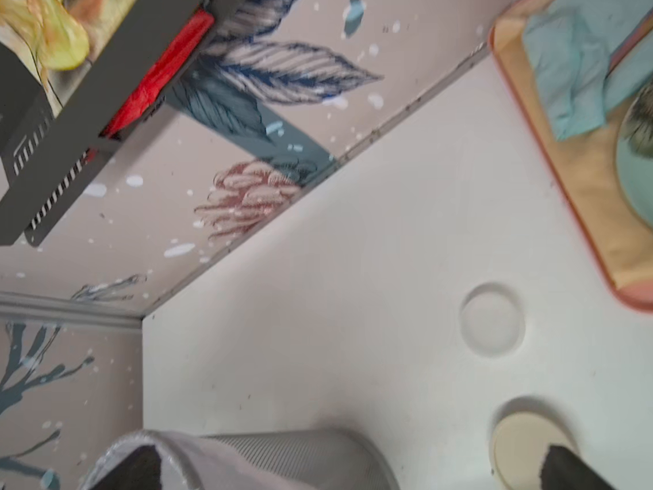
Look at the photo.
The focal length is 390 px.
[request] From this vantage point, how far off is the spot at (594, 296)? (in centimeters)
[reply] Around 36.7 centimeters.
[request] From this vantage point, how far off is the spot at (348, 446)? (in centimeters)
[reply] Around 45.4 centimeters.
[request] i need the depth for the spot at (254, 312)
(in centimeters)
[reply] Around 68.1 centimeters.
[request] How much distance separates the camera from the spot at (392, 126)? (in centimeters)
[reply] Around 59.3 centimeters.
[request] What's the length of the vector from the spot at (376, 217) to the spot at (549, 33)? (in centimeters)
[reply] Around 28.9 centimeters.
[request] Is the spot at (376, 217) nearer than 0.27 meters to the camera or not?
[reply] No.
